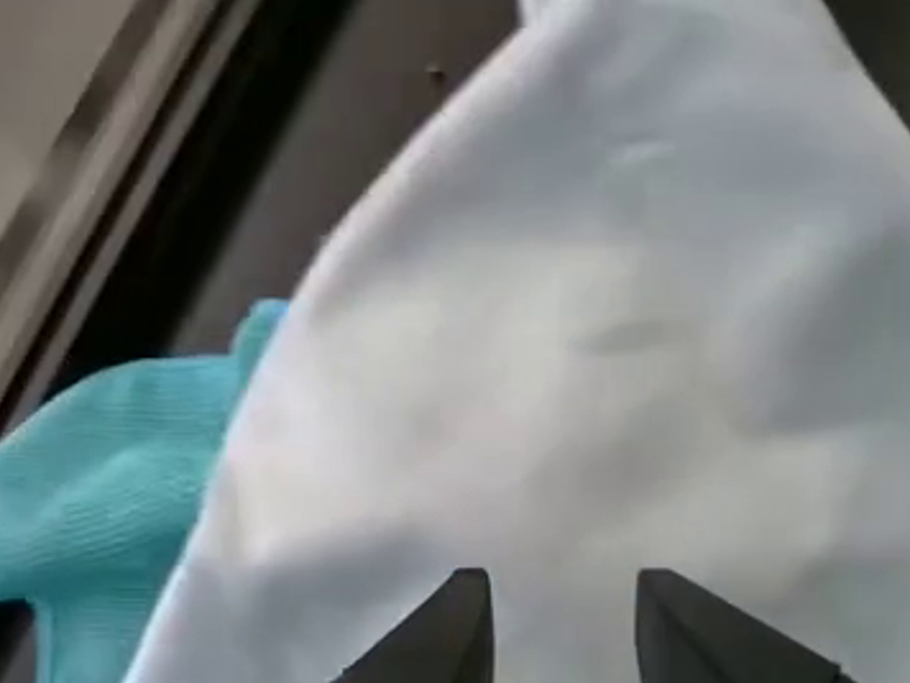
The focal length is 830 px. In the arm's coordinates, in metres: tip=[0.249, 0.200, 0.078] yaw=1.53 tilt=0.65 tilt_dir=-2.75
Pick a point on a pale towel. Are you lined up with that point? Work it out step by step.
Pale towel: pixel (688, 374)
Going straight down, the gripper lands at: (608, 615)
Error right in the picture ~ 0.015 m
Error up in the picture ~ 0.042 m
Picture right, in the arm's axes = (cos(yaw), sin(yaw)) = (cos(1.53), sin(1.53)) = (0.041, 0.999)
Picture up, in the arm's axes = (-sin(yaw), cos(yaw)) = (-0.999, 0.041)
Move = error right * picture right + error up * picture up = 0.015 * (0.041, 0.999) + 0.042 * (-0.999, 0.041) = (-0.041, 0.017) m
Goal = tip + move = (0.249, 0.200) + (-0.041, 0.017) = (0.208, 0.217) m
Distance to move = sqrt((-0.041)**2 + 0.017**2) = 0.044 m
Lined up (within 0.02 m)? 0.044 >= 0.02, so no
